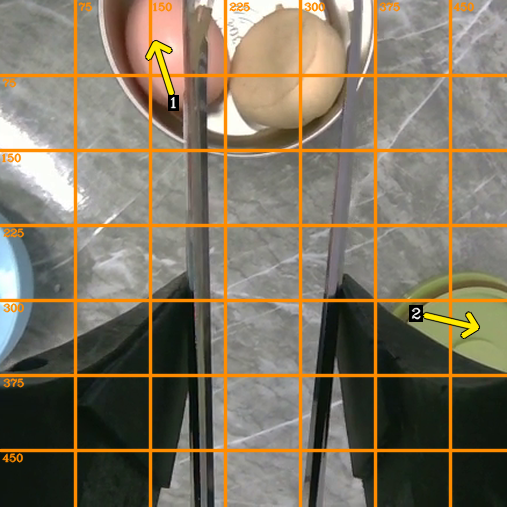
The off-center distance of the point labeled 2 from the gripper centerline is 5.1 inches to the right.
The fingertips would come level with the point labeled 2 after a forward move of 2.3 inches.
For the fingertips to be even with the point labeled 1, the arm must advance 4.2 inches.
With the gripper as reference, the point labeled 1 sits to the left.
